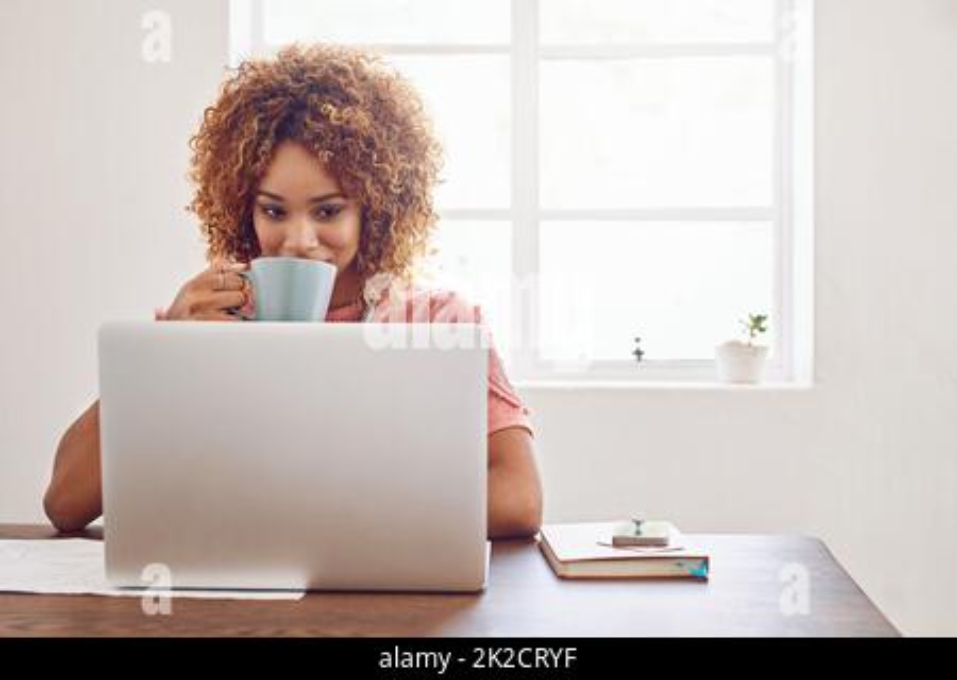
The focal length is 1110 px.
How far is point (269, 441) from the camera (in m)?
0.93
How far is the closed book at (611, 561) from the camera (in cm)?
108.8
